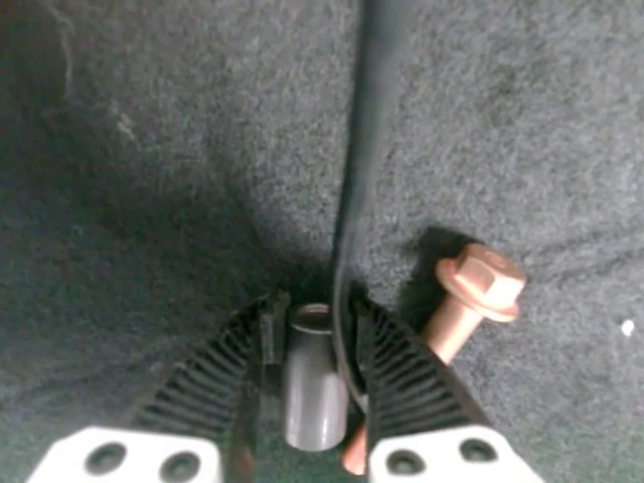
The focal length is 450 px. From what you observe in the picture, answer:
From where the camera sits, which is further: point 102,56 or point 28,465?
point 28,465

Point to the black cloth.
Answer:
[151, 152]

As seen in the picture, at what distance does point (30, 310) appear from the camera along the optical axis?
131 mm

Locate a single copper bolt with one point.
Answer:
(472, 292)

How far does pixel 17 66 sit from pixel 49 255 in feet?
0.161

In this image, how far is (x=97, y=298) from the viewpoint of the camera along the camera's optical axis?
131 millimetres

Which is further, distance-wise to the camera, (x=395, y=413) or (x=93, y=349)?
(x=93, y=349)

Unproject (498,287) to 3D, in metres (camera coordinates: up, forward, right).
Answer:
(-0.012, 0.117, 0.042)

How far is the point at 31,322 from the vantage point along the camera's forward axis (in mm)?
133

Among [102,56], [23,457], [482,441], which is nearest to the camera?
[482,441]

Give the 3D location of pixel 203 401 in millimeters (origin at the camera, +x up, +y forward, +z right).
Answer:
(-31, 88, -25)

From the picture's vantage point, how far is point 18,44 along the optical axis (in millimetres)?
107

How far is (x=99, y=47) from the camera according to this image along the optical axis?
10.9cm

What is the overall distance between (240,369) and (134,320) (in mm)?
54

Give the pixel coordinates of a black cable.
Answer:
[366,122]

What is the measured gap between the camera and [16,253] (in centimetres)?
12.5

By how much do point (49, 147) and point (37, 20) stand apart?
1.18 inches

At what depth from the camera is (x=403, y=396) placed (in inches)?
3.50

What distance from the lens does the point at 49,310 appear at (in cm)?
13.2

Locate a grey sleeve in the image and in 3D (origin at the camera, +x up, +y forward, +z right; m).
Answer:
(313, 393), at (-0.041, 0.122, -0.006)

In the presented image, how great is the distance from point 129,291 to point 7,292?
0.034 metres
